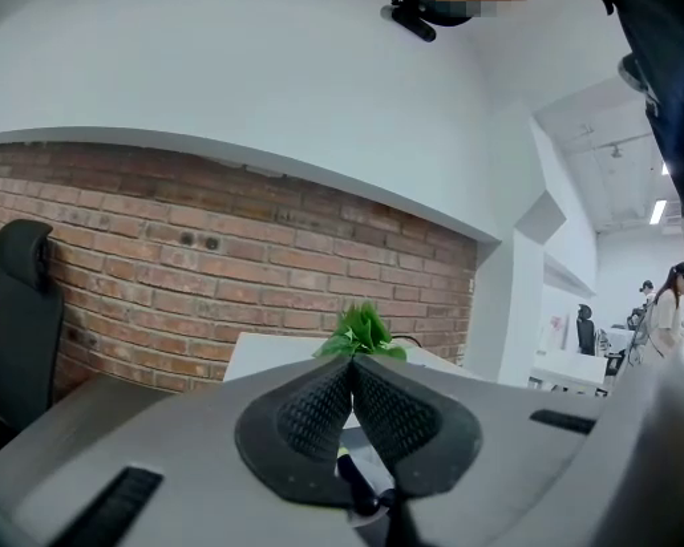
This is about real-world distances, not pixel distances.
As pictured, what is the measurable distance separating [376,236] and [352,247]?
97 mm

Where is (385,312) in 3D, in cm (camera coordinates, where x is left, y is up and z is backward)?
(-14.9, -13.6, -67.2)

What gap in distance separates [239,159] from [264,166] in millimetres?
67

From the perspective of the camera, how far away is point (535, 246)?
76.9 cm

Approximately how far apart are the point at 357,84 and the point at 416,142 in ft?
0.873

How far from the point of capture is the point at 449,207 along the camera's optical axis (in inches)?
23.55

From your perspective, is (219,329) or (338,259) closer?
(219,329)

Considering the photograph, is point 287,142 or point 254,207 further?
point 254,207

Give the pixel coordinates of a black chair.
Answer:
[13,306]

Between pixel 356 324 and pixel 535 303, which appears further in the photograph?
pixel 535 303

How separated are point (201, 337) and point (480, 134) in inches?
52.78

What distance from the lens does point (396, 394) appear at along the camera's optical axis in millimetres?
75

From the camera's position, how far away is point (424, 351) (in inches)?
17.62

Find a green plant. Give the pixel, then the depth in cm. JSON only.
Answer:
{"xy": [360, 331], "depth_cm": 30.6}

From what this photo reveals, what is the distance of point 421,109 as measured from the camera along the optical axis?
0.563 m

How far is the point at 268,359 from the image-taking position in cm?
31.4

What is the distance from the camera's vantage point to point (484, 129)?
0.724 metres

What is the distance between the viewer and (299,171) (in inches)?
18.75

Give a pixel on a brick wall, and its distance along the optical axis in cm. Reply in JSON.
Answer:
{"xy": [194, 267], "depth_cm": 46.1}

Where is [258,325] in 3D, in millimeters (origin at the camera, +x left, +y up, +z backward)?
(227, -144, -522)
